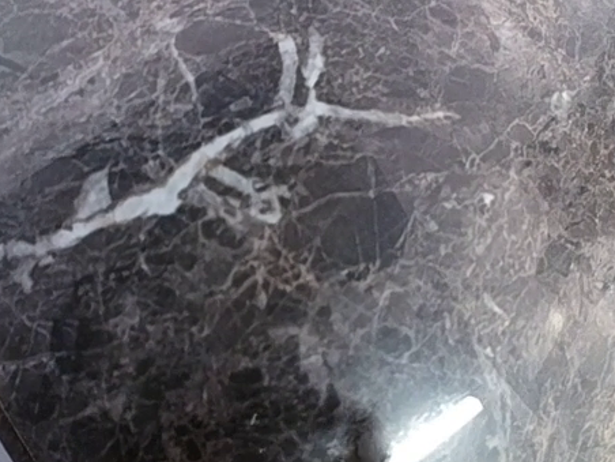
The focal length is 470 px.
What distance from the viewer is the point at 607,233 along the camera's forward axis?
0.482 feet

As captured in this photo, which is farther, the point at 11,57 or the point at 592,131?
the point at 592,131

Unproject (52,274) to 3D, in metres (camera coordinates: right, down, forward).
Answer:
(-0.061, 0.010, 0.099)

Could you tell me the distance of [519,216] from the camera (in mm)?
136

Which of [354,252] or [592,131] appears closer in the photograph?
[354,252]

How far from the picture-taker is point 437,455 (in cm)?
11.8

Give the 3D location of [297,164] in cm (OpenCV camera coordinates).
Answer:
(-0.3, -1.7, 11.9)

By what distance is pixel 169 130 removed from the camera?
11.2cm

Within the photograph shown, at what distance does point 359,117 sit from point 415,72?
0.085ft

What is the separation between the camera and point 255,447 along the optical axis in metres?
0.106

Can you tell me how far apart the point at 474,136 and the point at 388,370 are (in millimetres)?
73

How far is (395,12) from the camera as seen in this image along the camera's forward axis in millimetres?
136

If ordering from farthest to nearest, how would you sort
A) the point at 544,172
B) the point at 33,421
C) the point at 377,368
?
the point at 544,172 → the point at 377,368 → the point at 33,421

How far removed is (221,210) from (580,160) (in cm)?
12.6

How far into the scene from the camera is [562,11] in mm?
160

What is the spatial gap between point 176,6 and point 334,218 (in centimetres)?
7.4

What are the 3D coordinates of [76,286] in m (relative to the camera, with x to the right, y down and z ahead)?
(-0.054, 0.013, 0.101)

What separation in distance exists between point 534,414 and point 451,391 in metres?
0.035

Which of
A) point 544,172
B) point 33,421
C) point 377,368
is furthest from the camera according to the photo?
point 544,172

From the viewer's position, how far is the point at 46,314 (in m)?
0.098

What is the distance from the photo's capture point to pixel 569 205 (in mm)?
143
